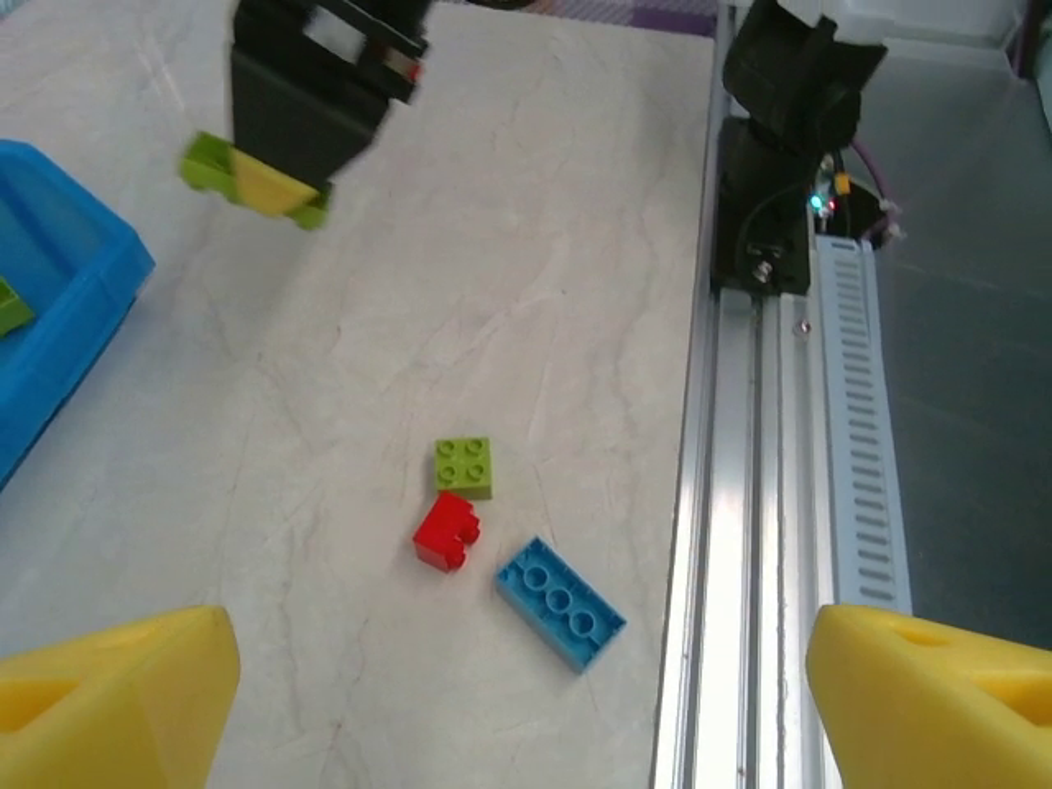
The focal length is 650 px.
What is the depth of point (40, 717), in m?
0.062
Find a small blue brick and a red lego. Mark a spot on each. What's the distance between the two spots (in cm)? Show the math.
Small blue brick: pixel (549, 595), depth ≈ 33.1 cm
Red lego: pixel (447, 530), depth ≈ 33.5 cm
Offset across the image ≈ 6.2 cm
Depth offset = 33.5 − 33.1 = 0.4 cm
Distance = √(offset across the image² + depth offset²) = √(6.2² + 0.4²) = 6.2 cm
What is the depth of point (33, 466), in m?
0.380
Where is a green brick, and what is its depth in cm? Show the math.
Location: (462, 459)
Opposite edges: (436, 468), (490, 468)
Apparent size = 490 − 436 = 54 px
True size ≈ 3.0 cm
Distance = focal length × true size / apparent size = 650 × 3.0 / 54 = 36.1 cm
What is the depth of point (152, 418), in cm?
40.0
